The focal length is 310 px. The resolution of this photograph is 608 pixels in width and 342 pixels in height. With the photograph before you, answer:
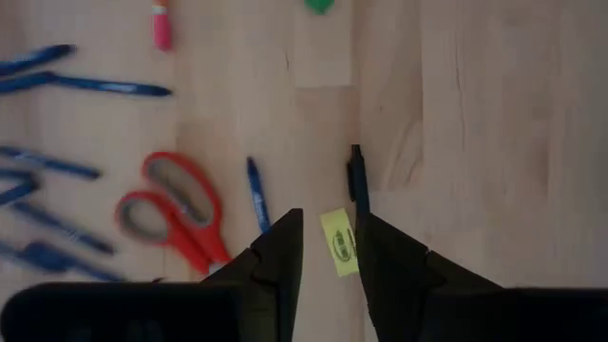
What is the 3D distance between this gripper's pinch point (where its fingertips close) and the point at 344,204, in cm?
12.9

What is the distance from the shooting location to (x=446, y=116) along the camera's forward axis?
0.227 metres

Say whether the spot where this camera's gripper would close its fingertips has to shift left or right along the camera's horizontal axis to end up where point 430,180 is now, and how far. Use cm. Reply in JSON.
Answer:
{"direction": "right", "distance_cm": 8.5}

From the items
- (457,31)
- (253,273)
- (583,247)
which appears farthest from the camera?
(583,247)

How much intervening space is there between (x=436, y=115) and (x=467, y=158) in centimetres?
4.1

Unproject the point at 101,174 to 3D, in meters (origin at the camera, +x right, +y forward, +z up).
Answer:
(-0.160, 0.239, 0.000)

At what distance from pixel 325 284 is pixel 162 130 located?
0.572 ft

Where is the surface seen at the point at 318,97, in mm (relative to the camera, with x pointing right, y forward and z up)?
(9, 228, 57)

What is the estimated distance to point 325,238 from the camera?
241mm

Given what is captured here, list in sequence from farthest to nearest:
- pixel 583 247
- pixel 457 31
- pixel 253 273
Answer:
pixel 583 247, pixel 457 31, pixel 253 273

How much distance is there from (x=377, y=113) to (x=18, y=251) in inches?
12.06

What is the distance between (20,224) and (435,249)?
1.090 ft

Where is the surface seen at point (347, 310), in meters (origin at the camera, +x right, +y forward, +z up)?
(0.033, 0.248, -0.110)

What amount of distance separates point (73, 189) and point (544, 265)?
1.243ft

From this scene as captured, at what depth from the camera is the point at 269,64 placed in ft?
0.742

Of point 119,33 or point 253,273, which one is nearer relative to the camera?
point 253,273

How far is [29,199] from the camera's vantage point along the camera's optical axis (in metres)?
0.242

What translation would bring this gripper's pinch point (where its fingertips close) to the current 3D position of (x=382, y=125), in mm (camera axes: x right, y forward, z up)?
(47, 120, 55)

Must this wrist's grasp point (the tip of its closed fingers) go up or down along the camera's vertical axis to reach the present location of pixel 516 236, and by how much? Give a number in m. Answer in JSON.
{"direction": "down", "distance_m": 0.030}

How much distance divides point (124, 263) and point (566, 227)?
0.352 m

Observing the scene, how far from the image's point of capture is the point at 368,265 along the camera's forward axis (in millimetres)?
90

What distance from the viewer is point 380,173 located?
0.234m

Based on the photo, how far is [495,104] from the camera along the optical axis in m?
0.225

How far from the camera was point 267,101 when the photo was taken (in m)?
0.229

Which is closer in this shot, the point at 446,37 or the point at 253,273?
the point at 253,273

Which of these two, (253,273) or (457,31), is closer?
(253,273)

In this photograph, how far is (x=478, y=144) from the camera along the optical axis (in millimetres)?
230
